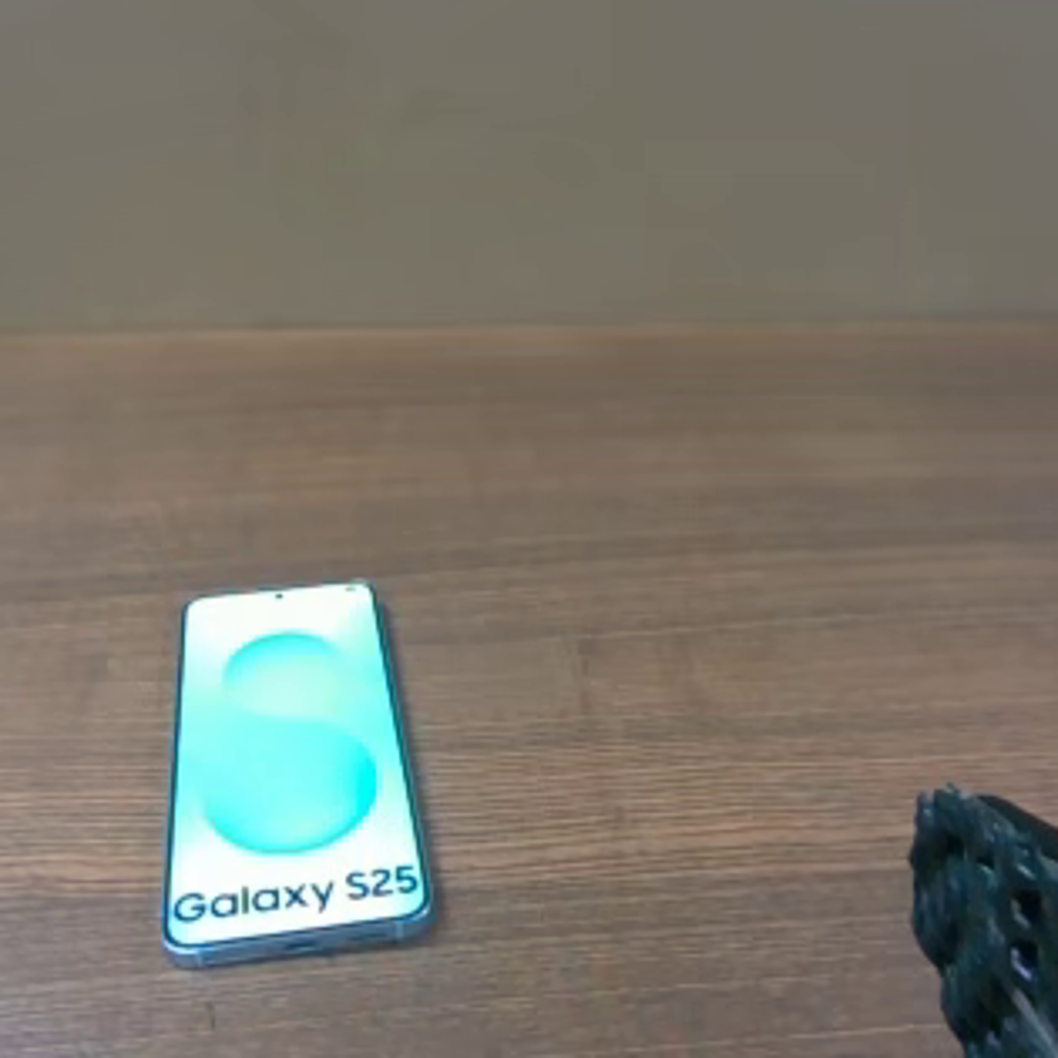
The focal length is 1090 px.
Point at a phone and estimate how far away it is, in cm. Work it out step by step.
Position in the image: (300, 871)
Edge pixels: (171, 785), (404, 756)
Span in the image = √((404 - 171)² + (785 - 756)²) = 235 px
True span ≈ 6.8 cm
Distance from the camera = focal length · true span / span in the image = 1090 · 6.8 / 235 = 31.5 cm
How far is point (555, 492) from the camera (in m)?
0.473
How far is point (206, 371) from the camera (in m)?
0.574
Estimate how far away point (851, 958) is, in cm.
27.6
